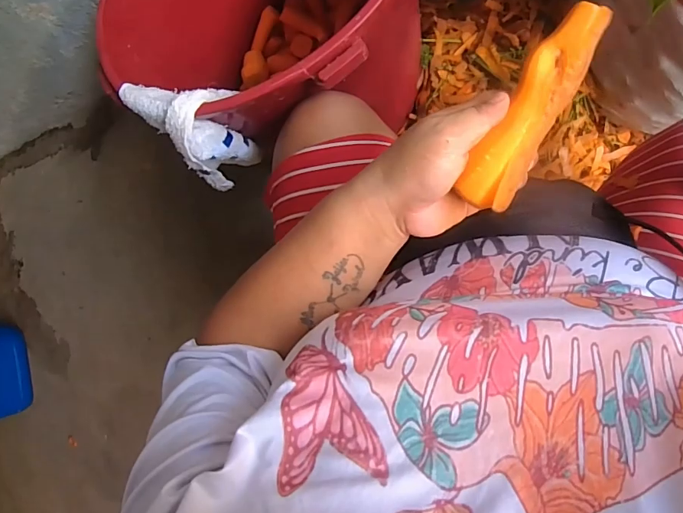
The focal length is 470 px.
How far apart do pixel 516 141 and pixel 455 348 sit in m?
0.141

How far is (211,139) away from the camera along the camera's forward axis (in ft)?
1.753

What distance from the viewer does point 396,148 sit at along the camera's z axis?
0.982ft

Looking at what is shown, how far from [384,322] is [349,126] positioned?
0.871 feet

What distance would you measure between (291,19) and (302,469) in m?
0.838

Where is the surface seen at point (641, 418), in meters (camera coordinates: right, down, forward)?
(0.144, 0.087, 0.192)

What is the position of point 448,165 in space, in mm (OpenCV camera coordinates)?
(67, -58, 287)

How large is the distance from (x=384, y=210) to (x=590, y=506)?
0.717ft

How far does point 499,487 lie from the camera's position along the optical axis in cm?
20.3

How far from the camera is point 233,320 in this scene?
361 mm

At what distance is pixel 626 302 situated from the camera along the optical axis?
23.8 cm

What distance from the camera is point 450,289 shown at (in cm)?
32.9

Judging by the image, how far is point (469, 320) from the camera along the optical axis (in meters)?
0.259

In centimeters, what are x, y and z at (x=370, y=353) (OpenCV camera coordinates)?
(1.5, 5.4, 26.3)

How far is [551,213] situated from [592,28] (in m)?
0.160

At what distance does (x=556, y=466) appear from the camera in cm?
20.0

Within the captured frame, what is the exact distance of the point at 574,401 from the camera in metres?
0.215
